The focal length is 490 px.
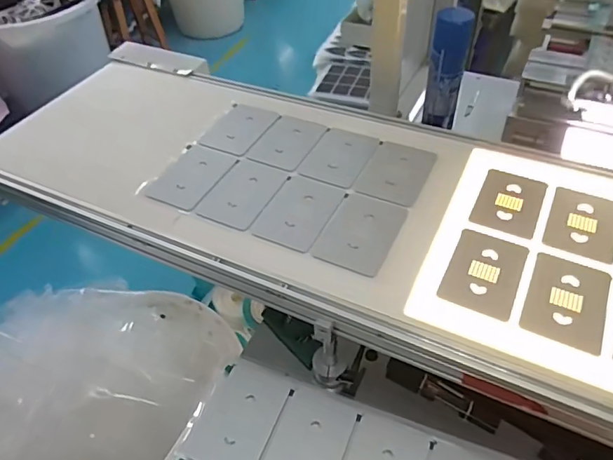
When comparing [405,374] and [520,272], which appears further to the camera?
[405,374]

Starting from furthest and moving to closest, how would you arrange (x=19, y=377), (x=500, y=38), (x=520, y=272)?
(x=500, y=38)
(x=19, y=377)
(x=520, y=272)

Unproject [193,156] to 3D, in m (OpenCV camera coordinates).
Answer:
(-0.159, -0.104, 0.686)

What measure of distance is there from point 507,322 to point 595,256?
0.473ft

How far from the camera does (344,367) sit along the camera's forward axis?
1.931 ft

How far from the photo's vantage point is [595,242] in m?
0.546

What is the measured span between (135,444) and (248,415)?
9.47 inches

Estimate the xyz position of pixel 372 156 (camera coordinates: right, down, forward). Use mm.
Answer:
(91, -101, 670)

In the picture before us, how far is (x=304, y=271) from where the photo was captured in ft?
1.767

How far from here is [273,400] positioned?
565 millimetres

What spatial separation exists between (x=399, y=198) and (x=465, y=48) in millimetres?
411

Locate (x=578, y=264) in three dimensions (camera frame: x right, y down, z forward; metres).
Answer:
(0.296, 0.037, 0.528)

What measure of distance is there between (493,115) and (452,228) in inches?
21.91

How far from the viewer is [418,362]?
1.596 feet

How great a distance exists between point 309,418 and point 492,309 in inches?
9.22

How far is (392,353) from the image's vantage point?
1.631 feet

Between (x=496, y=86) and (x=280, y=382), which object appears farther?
(x=496, y=86)

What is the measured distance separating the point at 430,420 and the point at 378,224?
253mm

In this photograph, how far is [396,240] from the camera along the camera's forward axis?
0.559 metres

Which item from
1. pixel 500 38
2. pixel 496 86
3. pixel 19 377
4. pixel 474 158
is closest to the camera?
pixel 19 377

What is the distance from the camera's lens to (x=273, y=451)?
0.528 meters

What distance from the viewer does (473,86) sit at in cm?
106.4

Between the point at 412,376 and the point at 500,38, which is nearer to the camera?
the point at 412,376
